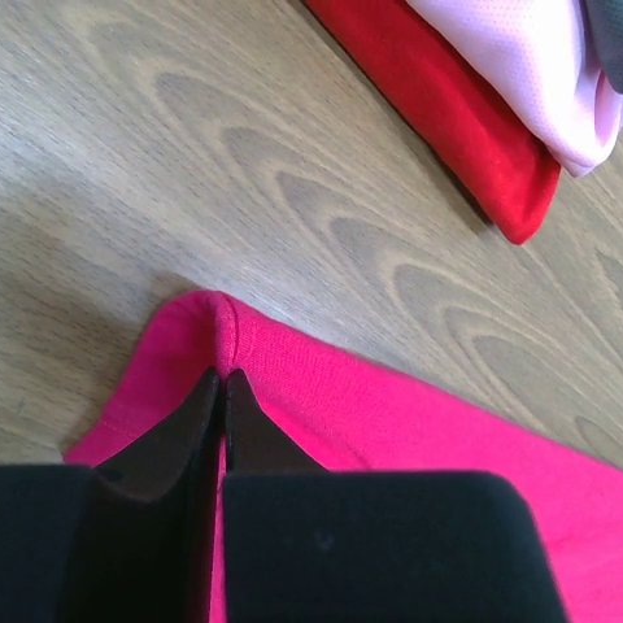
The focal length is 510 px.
(1) The crimson cloth @ column 508, row 169 closer than 8 cm to the fingertips?
Solution: no
